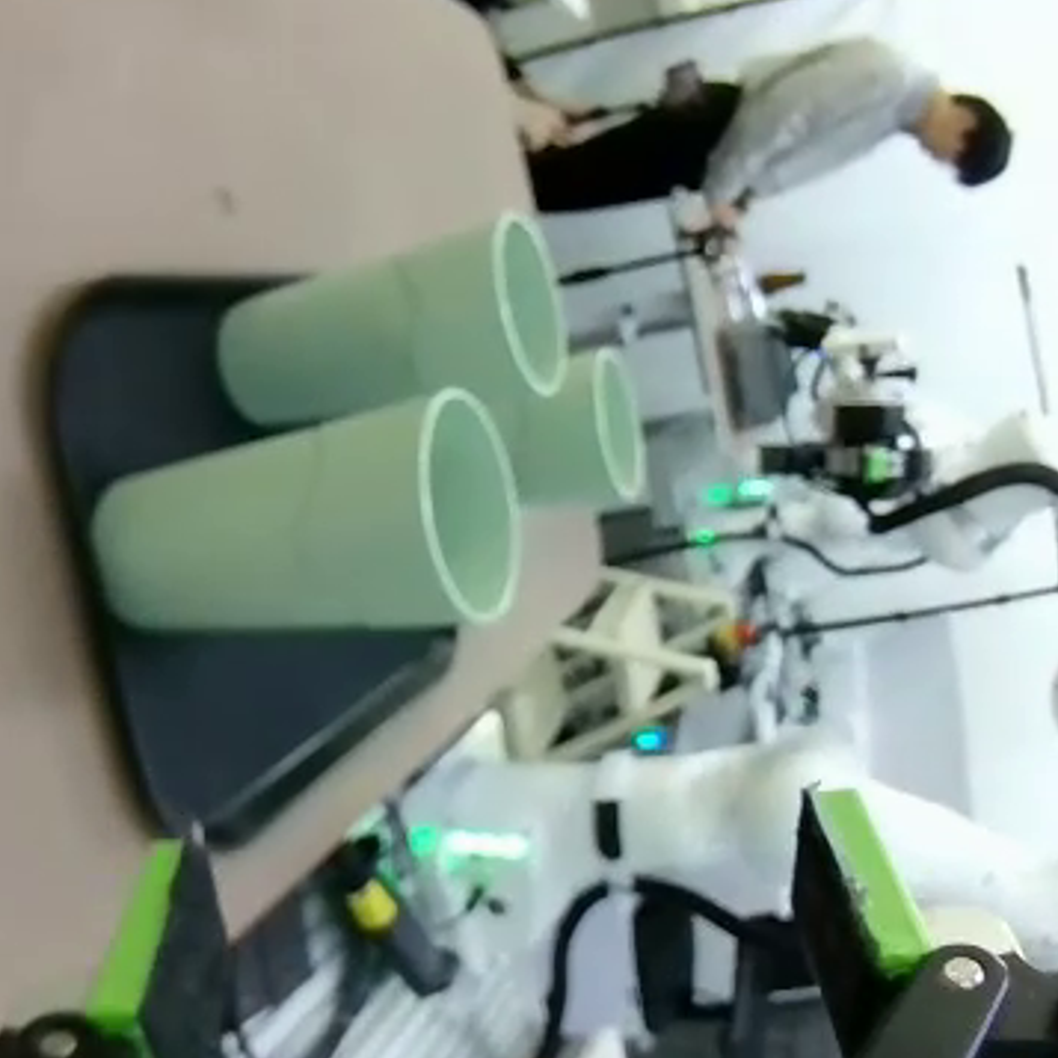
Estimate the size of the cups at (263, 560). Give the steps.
True size ≈ 17.4 cm
Endpoints: (107, 603), (516, 492)
Apparent size = √((516 − 107)² + (603 − 492)²) = 424 px
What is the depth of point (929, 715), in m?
2.598
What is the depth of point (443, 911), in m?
0.917
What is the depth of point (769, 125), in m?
2.062
